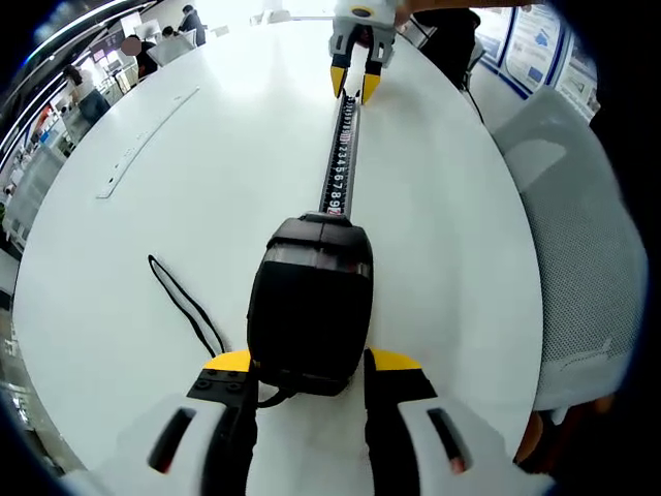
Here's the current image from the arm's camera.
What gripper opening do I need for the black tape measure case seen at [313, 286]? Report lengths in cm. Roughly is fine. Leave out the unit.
4
